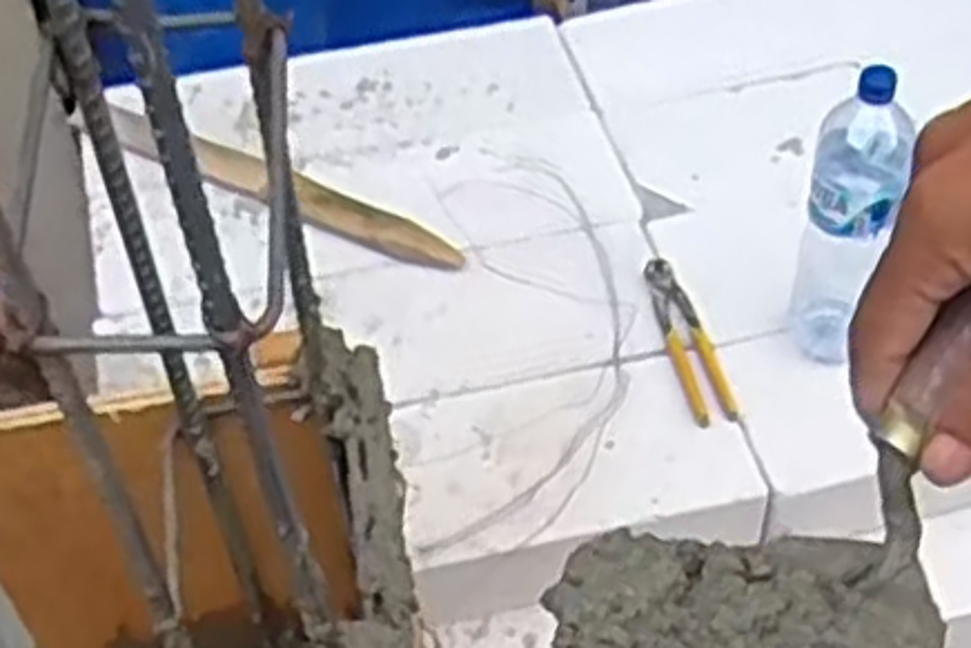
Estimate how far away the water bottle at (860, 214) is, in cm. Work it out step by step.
Edge pixels: (876, 64), (830, 364)
Actual size across the view ≈ 28.2 cm
Size in pixels = sqrt((876 - 830)^2 + (364 - 64)^2) = 304 px
Focal length ≈ 1350 px
Depth = focal length * actual size / size in pixels = 1350 * 28.2 / 304 = 125.2 cm
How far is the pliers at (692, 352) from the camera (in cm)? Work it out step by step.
Edge pixels: (658, 257), (725, 420)
Actual size across the view ≈ 17.9 cm
Size in pixels = sqrt((725 - 658)^2 + (420 - 257)^2) = 176 px
Depth = focal length * actual size / size in pixels = 1350 * 17.9 / 176 = 137.3 cm
